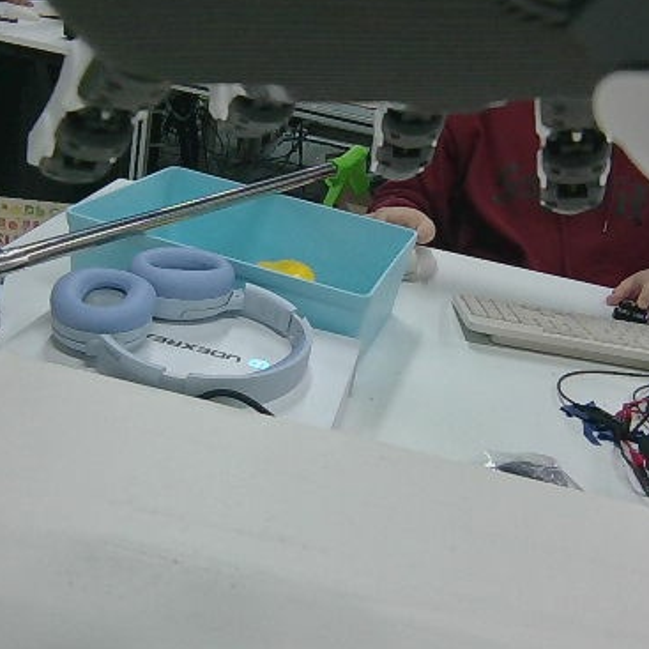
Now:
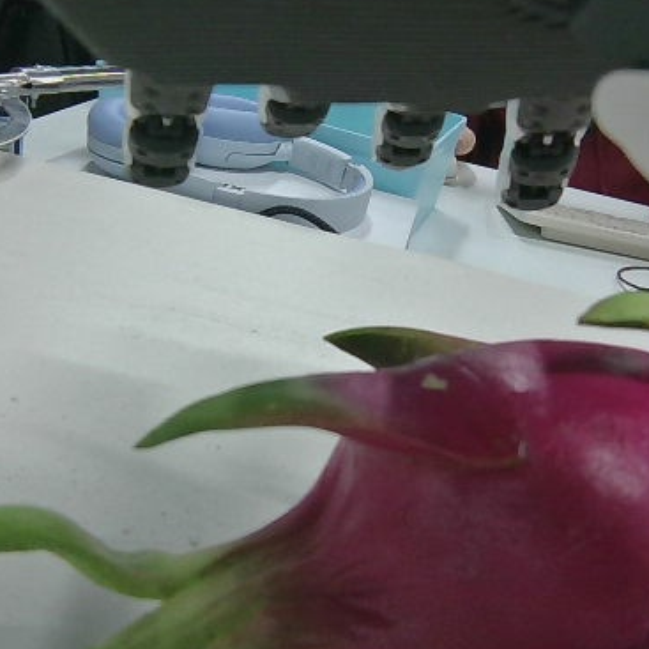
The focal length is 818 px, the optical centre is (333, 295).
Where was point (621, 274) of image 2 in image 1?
[561, 384]
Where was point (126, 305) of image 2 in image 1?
[66, 541]
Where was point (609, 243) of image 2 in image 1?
[554, 347]
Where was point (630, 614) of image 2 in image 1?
out of view
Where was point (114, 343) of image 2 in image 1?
[50, 594]
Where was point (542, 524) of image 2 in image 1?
out of view
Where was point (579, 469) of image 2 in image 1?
out of view
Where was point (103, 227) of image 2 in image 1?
[54, 439]
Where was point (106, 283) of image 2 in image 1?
[51, 516]
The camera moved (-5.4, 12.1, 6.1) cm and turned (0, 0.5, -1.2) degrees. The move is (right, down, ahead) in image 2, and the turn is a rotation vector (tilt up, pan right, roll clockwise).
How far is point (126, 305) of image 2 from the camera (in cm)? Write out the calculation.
Same point in image 1: (66, 541)
Lens distortion: small
Corrected for the turn = (66, 541) rotated by (0, -0.5, 1.2) degrees = (53, 536)
Parallax in y = 536 - 305 = 231 px
Pixels from centre = 536 - 295 = 241 px
Depth = (focal length × move down - pixels from centre × move ahead) / parallax = (818 × 12.1 - 241 × 6.1) / 231 = (9897.8 - 1470.1) / 231 = 8427.7 / 231 = 36.5 cm
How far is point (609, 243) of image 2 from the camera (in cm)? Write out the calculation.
Same point in image 1: (554, 347)
Lens distortion: small
Corrected for the turn = (554, 347) rotated by (0, -0.5, 1.2) degrees = (545, 351)
Parallax in y = 351 - 243 = 108 px
Pixels from centre = 351 - 295 = 56 px
Depth = (focal length × move down - pixels from centre × move ahead) / parallax = (818 × 12.1 - 56 × 6.1) / 108 = (9897.8 - 341.6) / 108 = 9556.2 / 108 = 88.5 cm
